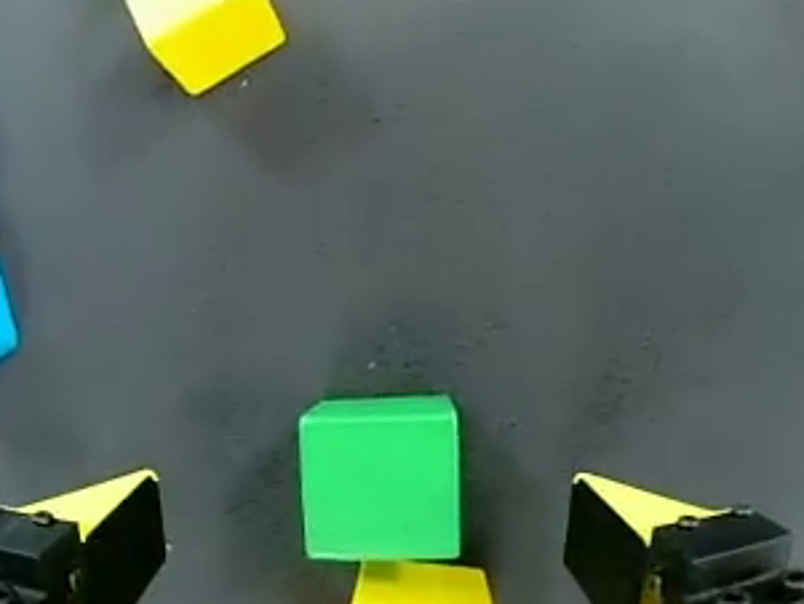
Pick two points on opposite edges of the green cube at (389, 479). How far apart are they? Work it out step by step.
True span ~ 3.1 cm
Edges: (300, 479), (460, 479)
Span in pixels = 460 - 300 = 160 px
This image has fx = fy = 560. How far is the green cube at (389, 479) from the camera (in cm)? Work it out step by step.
Distance from the camera = focal length * true span / span in pixels = 560 * 3.1 / 160 = 10.8 cm
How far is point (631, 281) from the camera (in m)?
0.129
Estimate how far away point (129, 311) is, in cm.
14.1
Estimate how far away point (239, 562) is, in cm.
13.2
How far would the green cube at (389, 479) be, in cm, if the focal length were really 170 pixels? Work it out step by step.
Distance from the camera = focal length * true span / span in pixels = 170 * 3.1 / 160 = 3.3 cm
